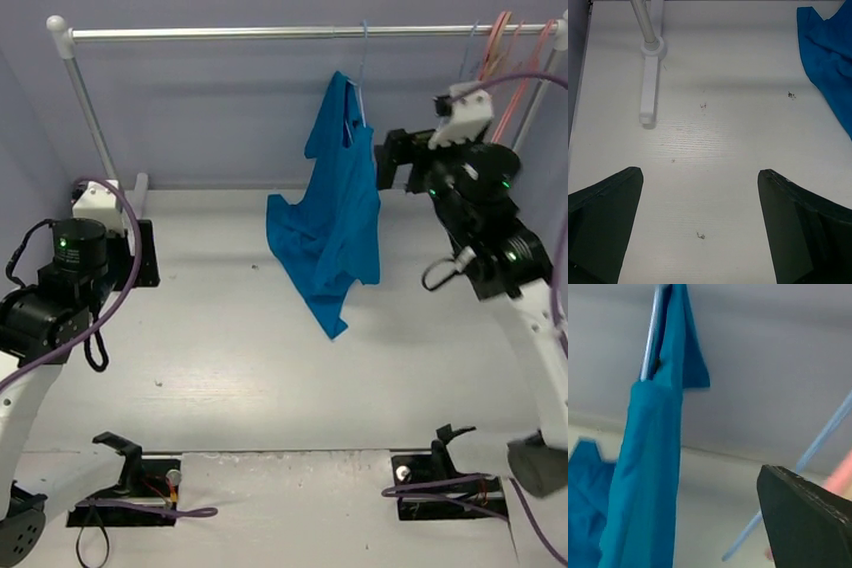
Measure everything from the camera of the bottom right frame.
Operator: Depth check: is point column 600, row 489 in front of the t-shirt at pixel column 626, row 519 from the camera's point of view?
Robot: No.
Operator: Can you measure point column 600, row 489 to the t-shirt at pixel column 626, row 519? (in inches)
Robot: 14.3
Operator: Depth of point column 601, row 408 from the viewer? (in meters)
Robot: 0.722
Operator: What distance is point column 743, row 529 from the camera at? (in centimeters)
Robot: 63.6
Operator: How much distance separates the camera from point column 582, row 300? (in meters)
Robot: 0.542
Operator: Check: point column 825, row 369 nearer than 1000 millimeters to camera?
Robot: Yes.
